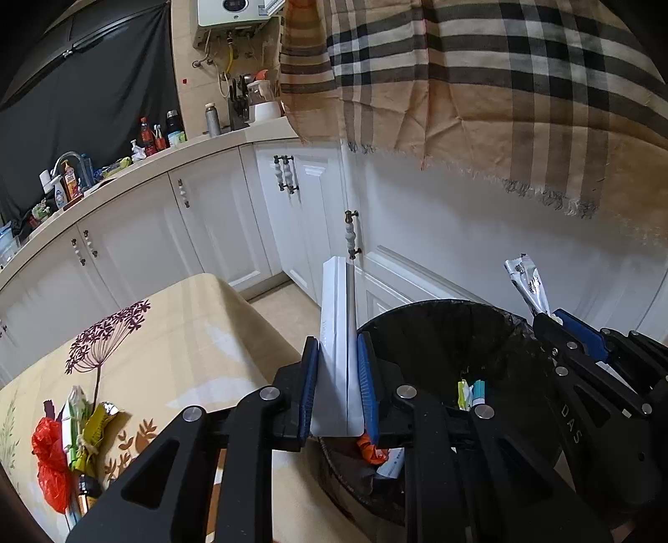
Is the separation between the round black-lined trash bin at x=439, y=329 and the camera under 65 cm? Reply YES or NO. YES.
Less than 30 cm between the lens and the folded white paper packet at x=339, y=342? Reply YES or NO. YES.
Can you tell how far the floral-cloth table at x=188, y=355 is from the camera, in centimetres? 19.4 cm from the camera.
